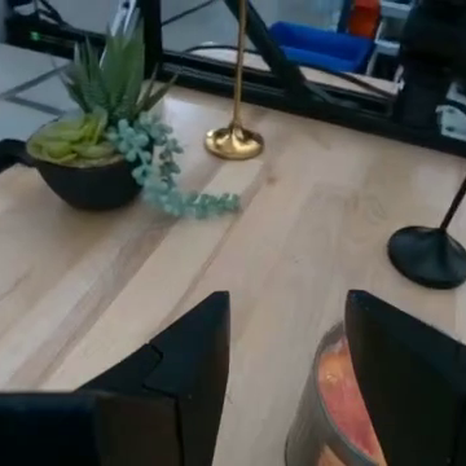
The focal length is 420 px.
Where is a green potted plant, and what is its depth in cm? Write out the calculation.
Pixel: (105, 150)
Opposite edges: (49, 186), (165, 123)
Size in pixels = √((165 - 49)² + (186 - 123)²) = 132 px
True size ≈ 10.9 cm
Distance from the camera = focal length × true size / size in pixels = 420 × 10.9 / 132 = 34.7 cm
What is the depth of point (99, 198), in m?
0.35
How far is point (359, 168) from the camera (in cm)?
46.1
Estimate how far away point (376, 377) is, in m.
0.09
